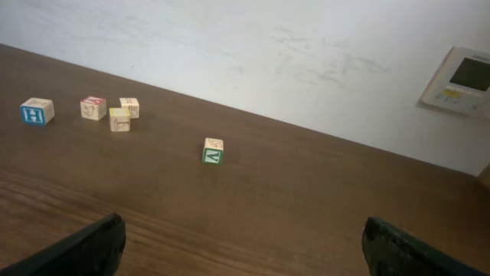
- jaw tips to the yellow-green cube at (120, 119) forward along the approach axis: 319 millimeters.
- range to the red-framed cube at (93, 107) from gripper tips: 430 millimeters.
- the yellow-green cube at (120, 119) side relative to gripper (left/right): Left.
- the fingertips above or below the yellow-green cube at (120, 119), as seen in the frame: Below.
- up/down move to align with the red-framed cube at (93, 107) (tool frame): 60 millimeters down.
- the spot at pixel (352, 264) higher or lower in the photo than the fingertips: Lower.
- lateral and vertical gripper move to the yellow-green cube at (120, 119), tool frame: 209 millimeters to the left and 76 millimeters down.
